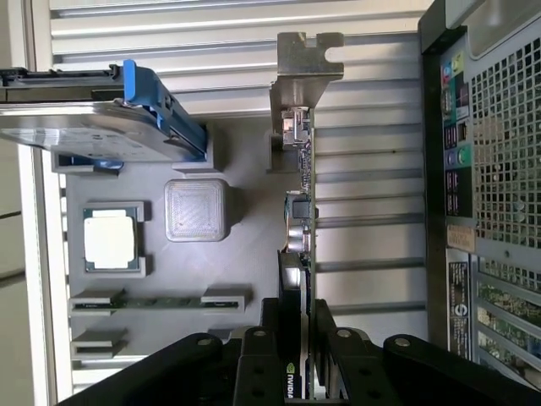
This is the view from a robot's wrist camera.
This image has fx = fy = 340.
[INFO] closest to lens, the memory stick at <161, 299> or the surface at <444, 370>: The surface at <444, 370>
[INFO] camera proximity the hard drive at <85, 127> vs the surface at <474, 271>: The hard drive at <85, 127>
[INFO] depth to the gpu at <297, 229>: 15.6 cm
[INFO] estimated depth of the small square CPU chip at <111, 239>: 27.6 cm
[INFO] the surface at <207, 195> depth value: 15.1 cm
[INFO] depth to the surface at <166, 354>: 9.9 cm
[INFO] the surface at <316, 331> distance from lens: 13.9 cm
